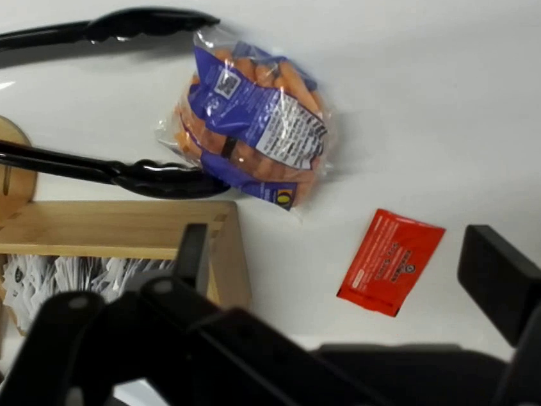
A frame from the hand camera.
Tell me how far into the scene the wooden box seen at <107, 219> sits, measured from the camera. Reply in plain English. The depth of the wooden box seen at <107, 219> is 328 millimetres.
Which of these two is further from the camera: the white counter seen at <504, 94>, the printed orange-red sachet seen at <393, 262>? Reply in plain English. Seen from the camera, of the white counter seen at <504, 94> and the printed orange-red sachet seen at <393, 262> the further one is the printed orange-red sachet.
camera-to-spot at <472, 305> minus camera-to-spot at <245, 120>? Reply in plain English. The depth of the spot at <472, 305> minus the depth of the spot at <245, 120> comes out to 76 millimetres.
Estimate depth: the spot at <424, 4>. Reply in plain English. The photo places the spot at <424, 4> at a depth of 247 millimetres.
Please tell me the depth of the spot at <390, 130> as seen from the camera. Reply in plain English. The photo places the spot at <390, 130> at a depth of 284 millimetres.
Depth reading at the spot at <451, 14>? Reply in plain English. The spot at <451, 14> is at a depth of 247 millimetres.
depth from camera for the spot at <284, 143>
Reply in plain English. The camera is separated from the spot at <284, 143> by 260 millimetres.
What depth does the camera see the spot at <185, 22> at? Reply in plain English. In this image, the depth of the spot at <185, 22> is roughly 252 millimetres.
